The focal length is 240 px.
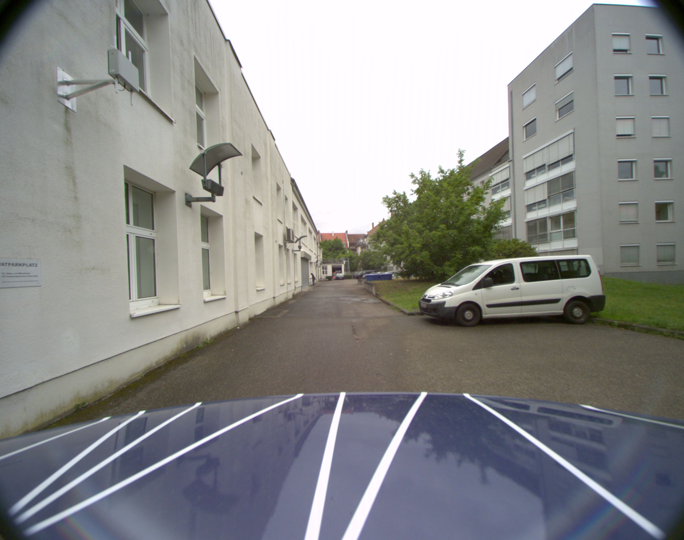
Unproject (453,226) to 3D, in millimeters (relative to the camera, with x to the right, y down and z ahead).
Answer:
(6865, -2854, 14921)

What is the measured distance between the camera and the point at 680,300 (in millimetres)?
9899

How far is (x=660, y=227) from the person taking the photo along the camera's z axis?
56.8ft

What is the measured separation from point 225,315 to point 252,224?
154 inches

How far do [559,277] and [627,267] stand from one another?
1800cm

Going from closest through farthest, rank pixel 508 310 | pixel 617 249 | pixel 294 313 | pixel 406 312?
1. pixel 508 310
2. pixel 406 312
3. pixel 294 313
4. pixel 617 249

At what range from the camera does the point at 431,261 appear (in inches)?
629

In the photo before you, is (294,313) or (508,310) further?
(294,313)

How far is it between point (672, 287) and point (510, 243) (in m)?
8.91

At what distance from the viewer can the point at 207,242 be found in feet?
21.8

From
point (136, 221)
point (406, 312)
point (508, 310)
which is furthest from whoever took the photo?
point (406, 312)

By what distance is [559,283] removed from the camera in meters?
6.64

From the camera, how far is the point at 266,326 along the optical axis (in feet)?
26.4

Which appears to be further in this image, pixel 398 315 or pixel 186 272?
pixel 398 315

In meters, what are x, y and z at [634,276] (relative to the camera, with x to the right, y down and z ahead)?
(20.87, 0.26, 17.21)

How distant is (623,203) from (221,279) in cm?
2636

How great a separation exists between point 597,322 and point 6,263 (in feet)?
37.2

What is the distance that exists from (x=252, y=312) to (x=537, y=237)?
25346 mm

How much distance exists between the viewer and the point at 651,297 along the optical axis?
10.6 m

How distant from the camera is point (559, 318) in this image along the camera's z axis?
21.6 feet

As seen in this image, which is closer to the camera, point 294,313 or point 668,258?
point 294,313

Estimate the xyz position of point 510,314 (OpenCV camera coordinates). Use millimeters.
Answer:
(4562, 1136, 6545)

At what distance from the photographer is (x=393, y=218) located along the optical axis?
17342mm
